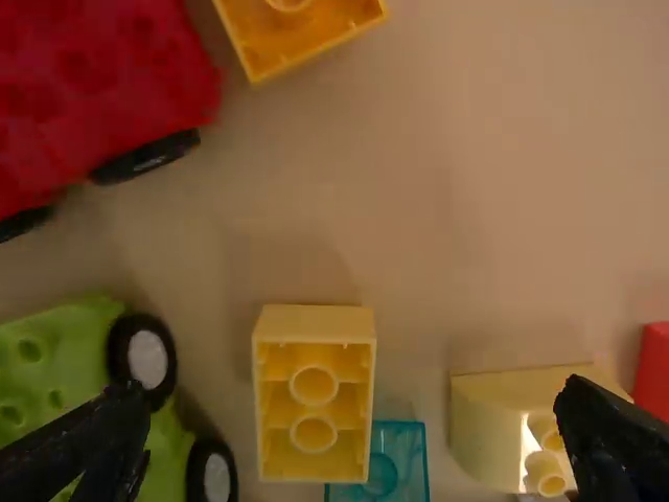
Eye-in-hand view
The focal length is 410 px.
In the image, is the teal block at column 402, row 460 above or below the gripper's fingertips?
Below
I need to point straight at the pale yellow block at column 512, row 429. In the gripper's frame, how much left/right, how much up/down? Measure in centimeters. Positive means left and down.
[-5.1, 2.9]
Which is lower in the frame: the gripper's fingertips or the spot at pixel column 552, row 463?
The spot at pixel column 552, row 463
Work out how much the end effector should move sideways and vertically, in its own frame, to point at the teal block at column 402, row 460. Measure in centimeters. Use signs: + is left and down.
[-1.9, 4.4]
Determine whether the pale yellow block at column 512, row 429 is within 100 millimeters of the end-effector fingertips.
Yes
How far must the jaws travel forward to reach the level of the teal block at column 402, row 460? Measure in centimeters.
1.8
